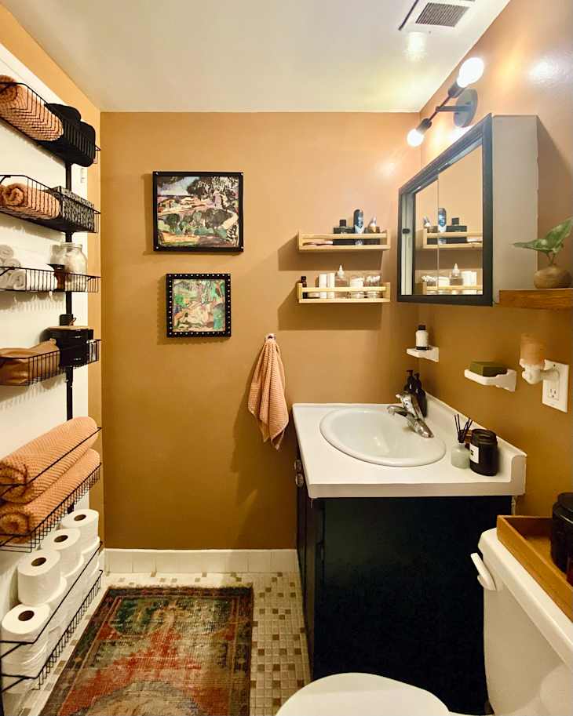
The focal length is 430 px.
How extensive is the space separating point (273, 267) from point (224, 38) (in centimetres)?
101

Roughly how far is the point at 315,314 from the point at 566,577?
1.67 m

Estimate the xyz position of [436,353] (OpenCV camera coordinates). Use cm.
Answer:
(72, -2, 206)

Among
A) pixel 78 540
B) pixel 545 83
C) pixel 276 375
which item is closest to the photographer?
pixel 545 83

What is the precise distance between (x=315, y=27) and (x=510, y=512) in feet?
6.21

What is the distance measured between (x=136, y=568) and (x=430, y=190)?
2478 millimetres

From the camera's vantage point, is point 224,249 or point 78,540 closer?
point 78,540

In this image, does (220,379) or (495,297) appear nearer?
(495,297)

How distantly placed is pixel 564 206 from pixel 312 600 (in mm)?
1495

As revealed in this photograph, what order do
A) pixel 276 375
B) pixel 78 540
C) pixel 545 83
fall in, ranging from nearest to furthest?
pixel 545 83, pixel 78 540, pixel 276 375

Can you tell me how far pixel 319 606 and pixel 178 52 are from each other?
2199mm

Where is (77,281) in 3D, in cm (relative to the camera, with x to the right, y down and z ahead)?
(-90, -33, 184)

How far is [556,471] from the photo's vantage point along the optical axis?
1.24m

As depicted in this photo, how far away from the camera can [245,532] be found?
7.95 ft

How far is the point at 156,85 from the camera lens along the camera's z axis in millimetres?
2014

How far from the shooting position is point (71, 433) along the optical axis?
1711mm

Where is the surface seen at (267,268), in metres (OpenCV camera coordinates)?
(-0.10, -0.49, 2.32)

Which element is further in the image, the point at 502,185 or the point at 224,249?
the point at 224,249

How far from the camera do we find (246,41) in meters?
1.69

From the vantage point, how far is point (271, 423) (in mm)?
2240

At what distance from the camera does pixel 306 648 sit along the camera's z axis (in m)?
1.87

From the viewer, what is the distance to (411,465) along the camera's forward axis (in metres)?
1.51

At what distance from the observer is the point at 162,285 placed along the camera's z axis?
232cm
